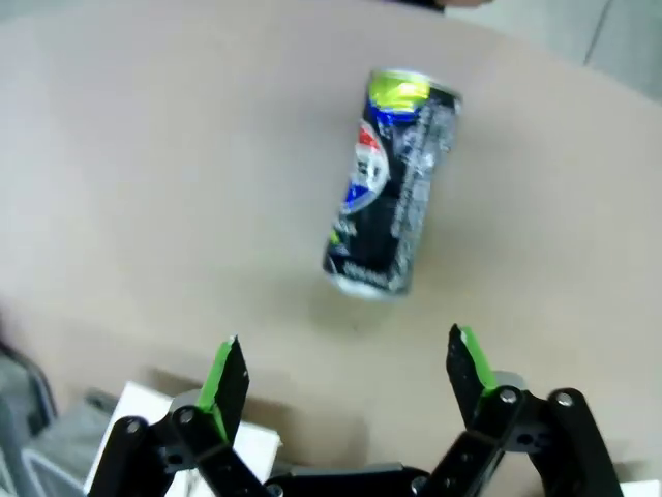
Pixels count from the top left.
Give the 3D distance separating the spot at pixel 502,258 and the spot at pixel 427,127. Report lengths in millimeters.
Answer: Around 100 millimeters, point to point.
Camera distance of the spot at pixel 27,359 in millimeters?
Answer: It's 318 millimeters away.
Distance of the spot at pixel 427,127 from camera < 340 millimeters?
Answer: Yes
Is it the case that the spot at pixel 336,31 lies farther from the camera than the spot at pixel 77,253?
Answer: No
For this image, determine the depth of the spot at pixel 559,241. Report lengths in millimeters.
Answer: Estimated at 210 millimeters.
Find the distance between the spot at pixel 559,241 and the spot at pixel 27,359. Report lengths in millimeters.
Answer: Around 518 millimeters.
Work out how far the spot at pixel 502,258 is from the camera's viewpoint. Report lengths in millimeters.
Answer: I'd say 219 millimeters.
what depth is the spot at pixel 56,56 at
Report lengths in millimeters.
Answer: It's roughly 239 millimeters from the lens.
